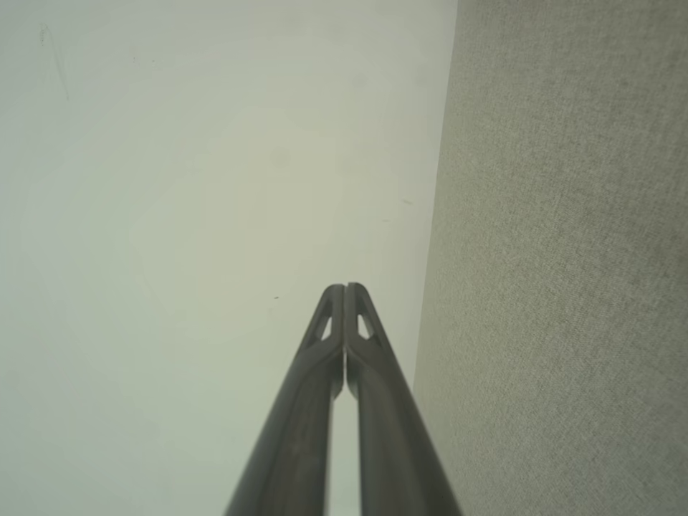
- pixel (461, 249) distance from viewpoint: 31.5 cm
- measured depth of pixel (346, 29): 45.9 cm
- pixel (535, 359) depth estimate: 20.3 cm
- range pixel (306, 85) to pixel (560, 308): 41.3 cm
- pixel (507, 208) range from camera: 23.5 cm
